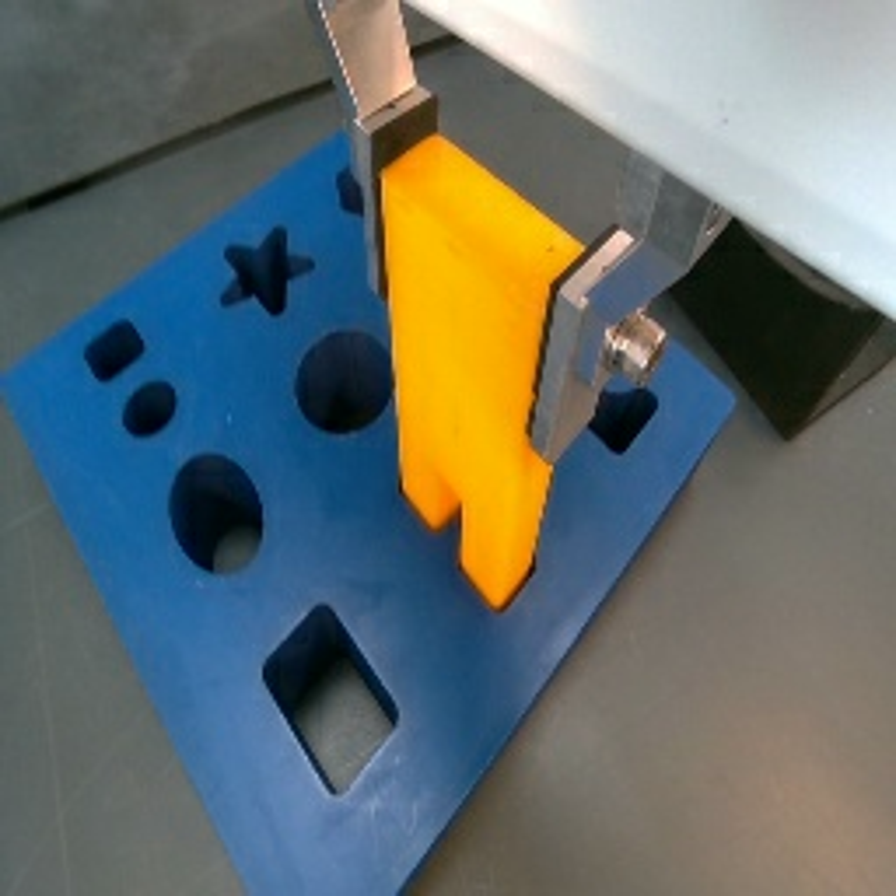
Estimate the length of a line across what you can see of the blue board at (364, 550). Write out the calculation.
Physical span ≈ 23.6 cm
Edge pixels: (57, 340), (548, 676)
Span in the image = sqrt((548 - 57)^2 + (676 - 340)^2) = 595 px
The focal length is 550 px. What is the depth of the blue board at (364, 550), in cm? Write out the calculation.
Depth = focal length * physical span / span in the image = 550 * 23.6 / 595 = 21.8 cm
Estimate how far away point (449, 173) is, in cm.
13.3
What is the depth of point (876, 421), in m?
0.290
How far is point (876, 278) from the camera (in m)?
0.062
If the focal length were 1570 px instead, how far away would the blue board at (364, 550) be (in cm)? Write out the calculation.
Depth = focal length * physical span / span in the image = 1570 * 23.6 / 595 = 62.3 cm
